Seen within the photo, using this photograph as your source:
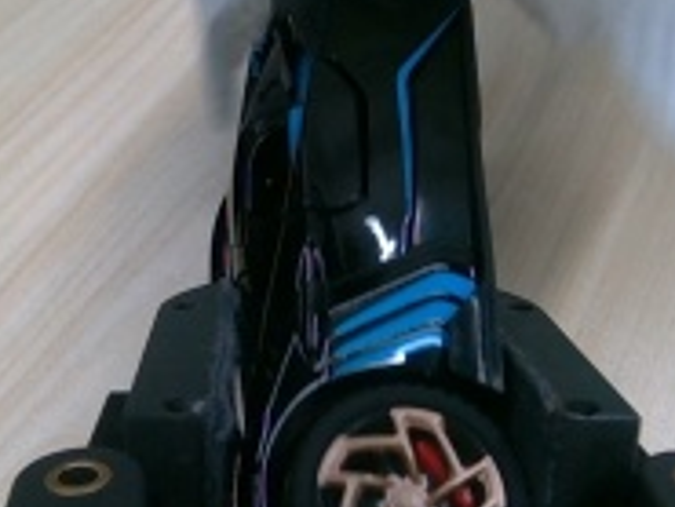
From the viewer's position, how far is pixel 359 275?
0.09 meters

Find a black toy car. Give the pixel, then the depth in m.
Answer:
[377,279], 0.085 m

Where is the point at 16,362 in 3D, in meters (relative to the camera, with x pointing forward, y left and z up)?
(0.151, 0.063, -0.022)

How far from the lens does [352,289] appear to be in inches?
3.34

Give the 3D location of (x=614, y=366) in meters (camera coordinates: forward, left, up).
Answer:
(0.152, -0.052, -0.021)

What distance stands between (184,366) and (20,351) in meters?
0.09

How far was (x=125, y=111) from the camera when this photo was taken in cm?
18.8

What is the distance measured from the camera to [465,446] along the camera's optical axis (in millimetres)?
72

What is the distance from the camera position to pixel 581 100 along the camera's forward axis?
0.623 ft

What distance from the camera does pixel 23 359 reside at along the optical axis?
15.1cm

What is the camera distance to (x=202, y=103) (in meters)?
0.19

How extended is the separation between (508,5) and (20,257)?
13.5 centimetres

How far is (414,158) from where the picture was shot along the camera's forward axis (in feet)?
0.30

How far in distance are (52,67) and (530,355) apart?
157 millimetres

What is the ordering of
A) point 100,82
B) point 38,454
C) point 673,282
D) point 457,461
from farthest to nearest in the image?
point 100,82 > point 673,282 > point 38,454 > point 457,461

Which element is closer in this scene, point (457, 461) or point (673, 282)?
point (457, 461)

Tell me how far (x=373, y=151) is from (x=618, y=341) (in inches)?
3.34

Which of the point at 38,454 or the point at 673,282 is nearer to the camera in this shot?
the point at 38,454
